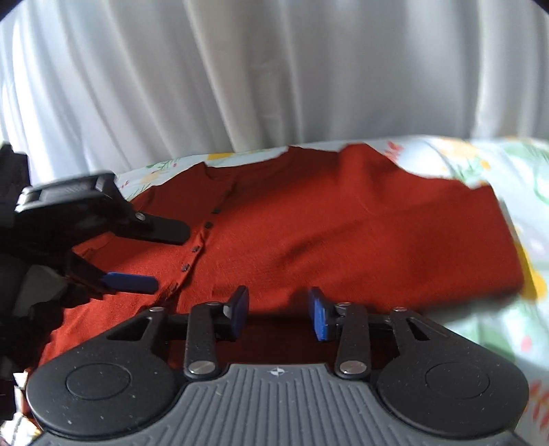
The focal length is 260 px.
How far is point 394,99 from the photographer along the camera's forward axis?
38.5 centimetres

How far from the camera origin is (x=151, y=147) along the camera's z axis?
58.5cm

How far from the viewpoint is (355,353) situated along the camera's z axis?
63 mm

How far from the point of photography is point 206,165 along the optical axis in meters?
0.47

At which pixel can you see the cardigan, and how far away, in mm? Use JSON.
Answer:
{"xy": [343, 233], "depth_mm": 240}

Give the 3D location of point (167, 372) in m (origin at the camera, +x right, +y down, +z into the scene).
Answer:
(-0.027, 0.034, 0.052)

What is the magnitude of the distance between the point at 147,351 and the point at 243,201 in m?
0.29

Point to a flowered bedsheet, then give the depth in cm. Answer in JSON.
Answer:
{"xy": [480, 161], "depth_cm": 26.8}

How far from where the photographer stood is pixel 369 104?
1.343 feet

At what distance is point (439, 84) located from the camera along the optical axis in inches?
12.98

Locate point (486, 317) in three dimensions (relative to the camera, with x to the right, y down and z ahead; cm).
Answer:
(15.4, 6.2, 13.6)

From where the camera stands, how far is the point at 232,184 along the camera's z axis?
384 millimetres

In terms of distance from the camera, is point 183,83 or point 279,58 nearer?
point 279,58

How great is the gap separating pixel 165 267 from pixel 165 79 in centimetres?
40.6

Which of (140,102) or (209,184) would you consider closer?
(209,184)

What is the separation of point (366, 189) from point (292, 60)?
0.28m

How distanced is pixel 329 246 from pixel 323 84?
32.7 cm

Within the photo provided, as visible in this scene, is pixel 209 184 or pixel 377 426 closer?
pixel 377 426

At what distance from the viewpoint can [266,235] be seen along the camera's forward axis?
0.27 m
